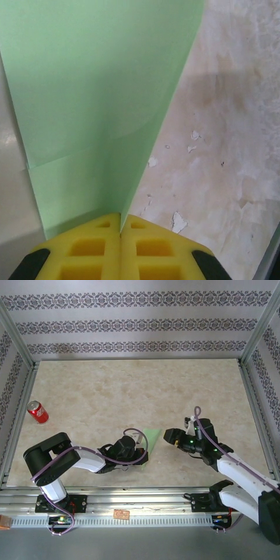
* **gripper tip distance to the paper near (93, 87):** 59 mm
